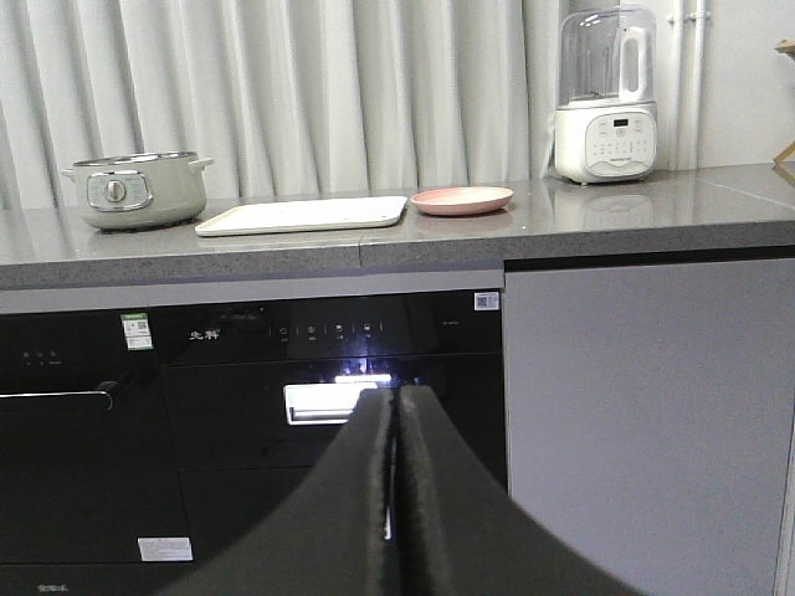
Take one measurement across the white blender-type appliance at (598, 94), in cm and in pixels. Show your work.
Actual size ~ 21.4 cm
Endpoints: (558, 94), (652, 94)
Size in the image = 652 - 558 = 94 px
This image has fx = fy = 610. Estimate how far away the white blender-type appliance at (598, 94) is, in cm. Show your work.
Distance from the camera = focal length * actual size / size in the image = 610 * 21.4 / 94 = 138.9 cm
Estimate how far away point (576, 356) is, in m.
1.014
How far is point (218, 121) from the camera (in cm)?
157.4
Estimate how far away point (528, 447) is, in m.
1.070
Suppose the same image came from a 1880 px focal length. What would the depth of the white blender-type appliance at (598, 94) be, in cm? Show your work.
Distance from the camera = focal length * actual size / size in the image = 1880 * 21.4 / 94 = 428.0 cm
